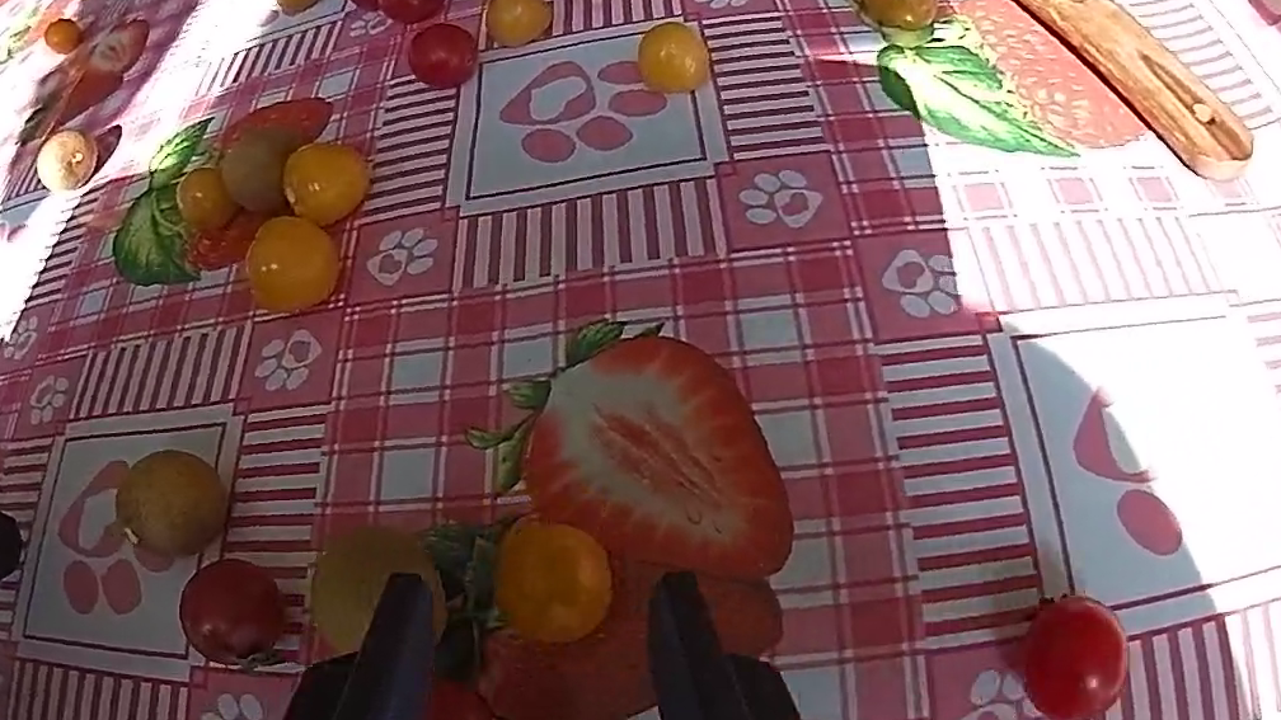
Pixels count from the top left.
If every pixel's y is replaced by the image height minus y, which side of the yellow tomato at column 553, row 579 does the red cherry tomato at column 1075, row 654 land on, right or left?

Right.

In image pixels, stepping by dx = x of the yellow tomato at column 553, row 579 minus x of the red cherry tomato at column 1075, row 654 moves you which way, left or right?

Left.

